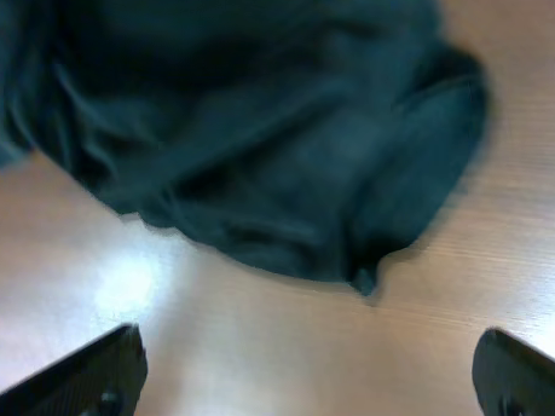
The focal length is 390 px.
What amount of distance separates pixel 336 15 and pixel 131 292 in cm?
27.8

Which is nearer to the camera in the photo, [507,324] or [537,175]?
[537,175]

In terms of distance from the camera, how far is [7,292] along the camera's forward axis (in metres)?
0.426

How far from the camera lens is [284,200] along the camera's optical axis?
0.258m

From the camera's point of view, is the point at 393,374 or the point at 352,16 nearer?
the point at 352,16

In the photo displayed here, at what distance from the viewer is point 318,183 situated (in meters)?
0.247

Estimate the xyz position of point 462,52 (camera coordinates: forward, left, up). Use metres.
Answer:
(0.200, -0.099, 0.083)

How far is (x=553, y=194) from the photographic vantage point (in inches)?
7.90

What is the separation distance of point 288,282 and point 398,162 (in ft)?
0.386

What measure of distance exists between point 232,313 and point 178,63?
7.46 inches

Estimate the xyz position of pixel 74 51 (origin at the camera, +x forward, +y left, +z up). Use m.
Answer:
(0.303, 0.151, 0.117)

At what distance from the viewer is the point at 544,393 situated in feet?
0.212

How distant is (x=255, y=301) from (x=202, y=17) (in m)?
0.202

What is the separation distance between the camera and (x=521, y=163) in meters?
0.203

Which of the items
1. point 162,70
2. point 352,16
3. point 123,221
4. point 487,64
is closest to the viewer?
point 487,64

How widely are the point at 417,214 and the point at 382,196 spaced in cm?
2.4

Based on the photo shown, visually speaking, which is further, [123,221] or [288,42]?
[123,221]

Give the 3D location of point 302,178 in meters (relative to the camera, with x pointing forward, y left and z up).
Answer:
(0.250, -0.017, 0.019)

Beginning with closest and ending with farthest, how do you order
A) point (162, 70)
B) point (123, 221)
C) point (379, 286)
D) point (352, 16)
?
point (352, 16) < point (379, 286) < point (162, 70) < point (123, 221)

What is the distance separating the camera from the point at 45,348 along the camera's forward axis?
429 millimetres

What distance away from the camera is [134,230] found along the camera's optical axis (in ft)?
1.085

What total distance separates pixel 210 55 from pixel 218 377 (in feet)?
0.850

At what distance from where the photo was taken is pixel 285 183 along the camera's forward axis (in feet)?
0.838
